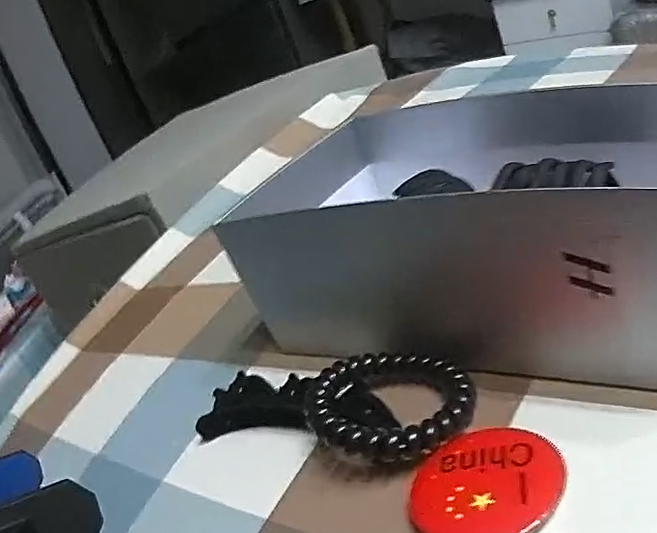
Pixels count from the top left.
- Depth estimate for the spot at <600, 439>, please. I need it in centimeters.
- The camera is 14.2 cm from the spot at <600, 439>.
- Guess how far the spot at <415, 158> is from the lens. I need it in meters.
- It's 0.273 m away.
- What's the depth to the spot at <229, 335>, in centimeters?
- The camera is 29.1 cm from the spot at <229, 335>.
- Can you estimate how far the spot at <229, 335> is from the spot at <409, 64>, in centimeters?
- Best guess: 185.7 cm.
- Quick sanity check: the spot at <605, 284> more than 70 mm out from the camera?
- Yep.
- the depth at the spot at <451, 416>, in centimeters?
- The depth is 16.3 cm.
